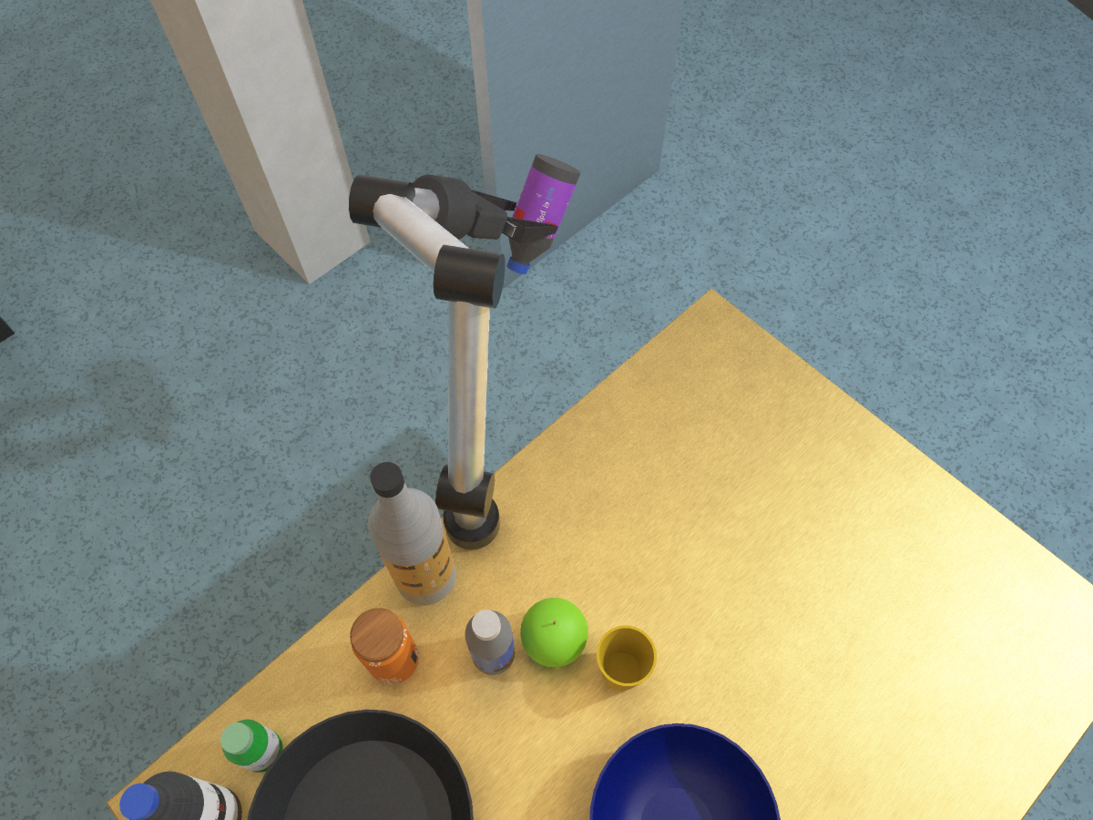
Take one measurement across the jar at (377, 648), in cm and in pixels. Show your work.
True size ≈ 5.8 cm
Opposite edges: (359, 660), (408, 631)
Size in pixels = √((408 - 359)² + (660 - 631)²) = 57 px
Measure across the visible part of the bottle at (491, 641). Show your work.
True size ≈ 4.9 cm
Opposite edges: (467, 646), (512, 638)
Size in pixels = √((512 - 467)² + (646 - 638)²) = 46 px
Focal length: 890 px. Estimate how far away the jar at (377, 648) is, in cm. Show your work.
Distance = focal length × true size / size in pixels = 890 × 5.8 / 57 = 90.6 cm
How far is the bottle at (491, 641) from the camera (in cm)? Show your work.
Distance = focal length × true size / size in pixels = 890 × 4.9 / 46 = 94.8 cm
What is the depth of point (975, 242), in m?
2.109
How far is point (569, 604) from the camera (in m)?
1.026
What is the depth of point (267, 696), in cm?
103.6
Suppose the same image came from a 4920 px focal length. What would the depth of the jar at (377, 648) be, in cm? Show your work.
Distance = focal length × true size / size in pixels = 4920 × 5.8 / 57 = 500.6 cm
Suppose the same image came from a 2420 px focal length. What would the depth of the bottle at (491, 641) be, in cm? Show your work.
Distance = focal length × true size / size in pixels = 2420 × 4.9 / 46 = 257.8 cm
